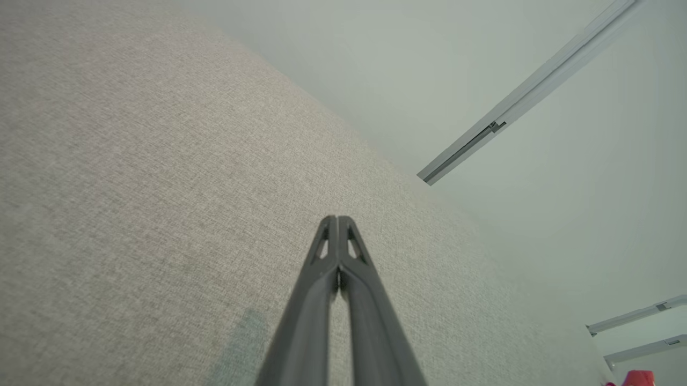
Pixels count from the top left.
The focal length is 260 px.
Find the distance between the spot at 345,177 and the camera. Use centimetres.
28.9 centimetres.
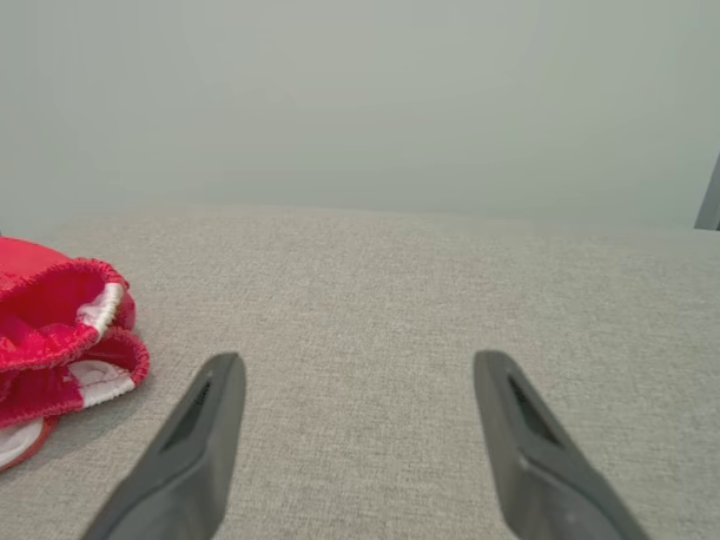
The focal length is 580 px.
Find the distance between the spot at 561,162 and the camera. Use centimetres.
69.4 centimetres.
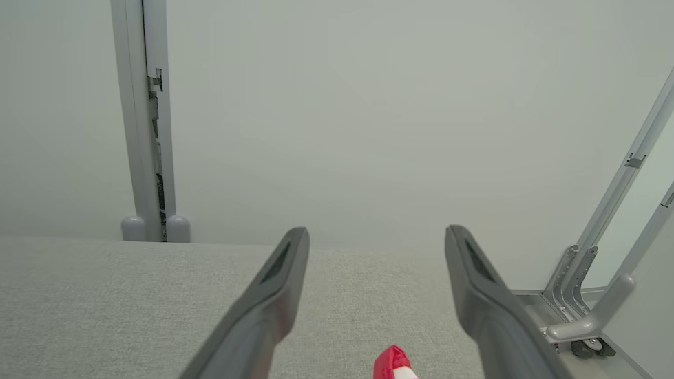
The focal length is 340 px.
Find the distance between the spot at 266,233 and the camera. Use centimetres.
65.8 centimetres.
